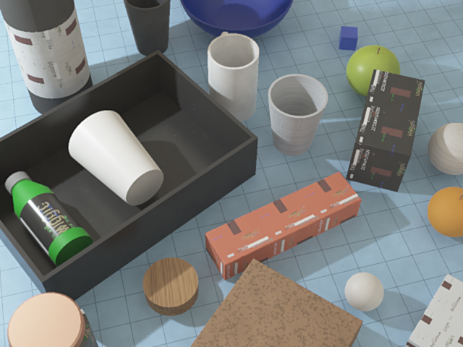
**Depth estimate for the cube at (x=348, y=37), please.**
approximately 984 mm

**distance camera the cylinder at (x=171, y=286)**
approximately 742 mm

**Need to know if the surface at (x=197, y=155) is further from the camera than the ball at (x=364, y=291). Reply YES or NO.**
YES

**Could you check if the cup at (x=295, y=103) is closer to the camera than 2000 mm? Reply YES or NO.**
YES

